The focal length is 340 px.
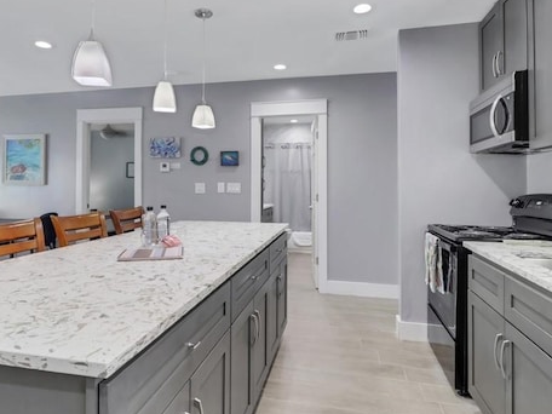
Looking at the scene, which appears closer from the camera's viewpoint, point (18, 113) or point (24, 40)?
point (24, 40)

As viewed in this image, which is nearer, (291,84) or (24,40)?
(24,40)

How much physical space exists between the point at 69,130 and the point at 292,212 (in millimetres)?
4027

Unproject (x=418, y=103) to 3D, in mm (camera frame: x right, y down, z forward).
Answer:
(1149, -844, 2814)

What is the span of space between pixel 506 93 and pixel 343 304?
2.41 meters

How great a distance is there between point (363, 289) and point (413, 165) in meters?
1.72

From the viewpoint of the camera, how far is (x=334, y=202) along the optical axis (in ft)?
13.3

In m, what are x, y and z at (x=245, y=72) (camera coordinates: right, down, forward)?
(-0.36, -1.55, 3.86)

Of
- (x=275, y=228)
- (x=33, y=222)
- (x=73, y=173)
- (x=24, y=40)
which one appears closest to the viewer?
(x=33, y=222)

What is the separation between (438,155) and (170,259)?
7.58ft

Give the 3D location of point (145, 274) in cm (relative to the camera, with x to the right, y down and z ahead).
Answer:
(-47, 24, 122)

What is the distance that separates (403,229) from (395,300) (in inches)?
50.8

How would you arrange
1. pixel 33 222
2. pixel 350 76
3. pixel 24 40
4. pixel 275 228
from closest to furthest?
1. pixel 33 222
2. pixel 275 228
3. pixel 24 40
4. pixel 350 76

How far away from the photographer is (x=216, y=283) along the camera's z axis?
1.15 m

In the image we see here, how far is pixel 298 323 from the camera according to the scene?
124 inches

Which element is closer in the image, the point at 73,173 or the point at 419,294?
the point at 419,294

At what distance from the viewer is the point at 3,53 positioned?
329 cm

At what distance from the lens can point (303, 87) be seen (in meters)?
4.06

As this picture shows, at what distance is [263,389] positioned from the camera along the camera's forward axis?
2110 mm

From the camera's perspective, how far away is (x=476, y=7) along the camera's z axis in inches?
98.8

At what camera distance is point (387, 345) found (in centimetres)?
276

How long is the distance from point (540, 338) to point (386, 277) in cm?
269

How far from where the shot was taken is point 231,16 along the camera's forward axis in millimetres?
2590
